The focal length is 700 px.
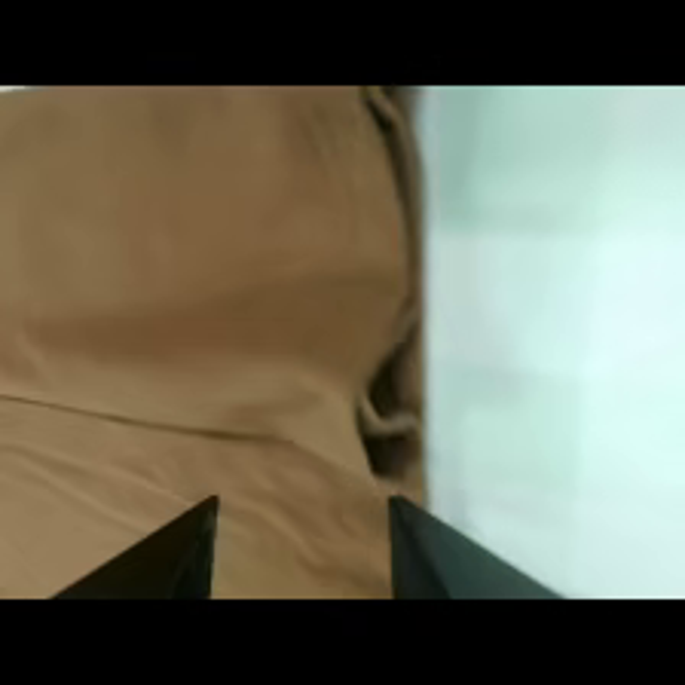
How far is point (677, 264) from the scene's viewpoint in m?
0.165

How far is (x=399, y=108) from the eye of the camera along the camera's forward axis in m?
0.184

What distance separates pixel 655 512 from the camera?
198 mm

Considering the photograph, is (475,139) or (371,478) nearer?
(475,139)

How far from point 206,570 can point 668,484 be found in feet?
0.416

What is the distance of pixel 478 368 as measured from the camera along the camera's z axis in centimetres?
20.8

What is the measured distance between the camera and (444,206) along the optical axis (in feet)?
0.624

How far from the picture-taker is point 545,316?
189 mm

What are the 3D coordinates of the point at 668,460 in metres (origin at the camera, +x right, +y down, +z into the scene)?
(0.100, 0.021, 0.189)

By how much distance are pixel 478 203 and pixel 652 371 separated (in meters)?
0.062

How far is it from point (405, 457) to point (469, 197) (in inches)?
3.68

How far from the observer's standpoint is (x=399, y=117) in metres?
0.185

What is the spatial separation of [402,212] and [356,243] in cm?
1.7

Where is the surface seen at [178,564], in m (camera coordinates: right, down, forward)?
(-0.025, 0.039, 0.147)

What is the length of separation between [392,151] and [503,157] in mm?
30

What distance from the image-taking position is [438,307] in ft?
0.675

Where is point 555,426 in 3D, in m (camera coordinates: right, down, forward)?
(0.075, 0.013, 0.203)

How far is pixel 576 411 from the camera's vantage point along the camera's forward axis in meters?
0.197

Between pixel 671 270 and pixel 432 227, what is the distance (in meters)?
0.061

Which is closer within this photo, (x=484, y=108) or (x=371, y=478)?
(x=484, y=108)

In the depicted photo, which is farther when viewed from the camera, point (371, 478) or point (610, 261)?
point (371, 478)
